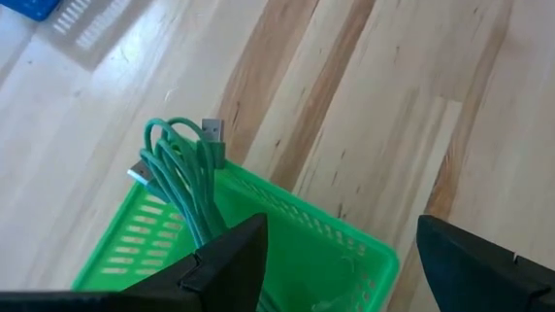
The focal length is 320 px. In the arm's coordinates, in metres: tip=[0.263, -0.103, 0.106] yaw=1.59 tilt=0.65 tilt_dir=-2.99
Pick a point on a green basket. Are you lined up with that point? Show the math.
Green basket: at (333, 266)
Going straight down, the gripper lands at: (343, 251)
Error right in the image: about -0.007 m
Error up in the image: about -0.009 m
Image right, in the arm's axes = (cos(yaw), sin(yaw)) = (cos(1.59), sin(1.59)) = (-0.019, 1.000)
Image up, in the arm's axes = (-sin(yaw), cos(yaw)) = (-1.000, -0.019)
Move = error right * image right + error up * image up = -0.007 * (-0.019, 1.000) + (-0.009) * (-1.000, -0.019) = (0.009, -0.007) m
New position = tip + move = (0.263, -0.103) + (0.009, -0.007) = (0.272, -0.110) m
Length of the move = sqrt(0.009^2 + (-0.007)^2) = 0.011 m
Lined up (within 0.02 m)? 0.011 < 0.02, so yes
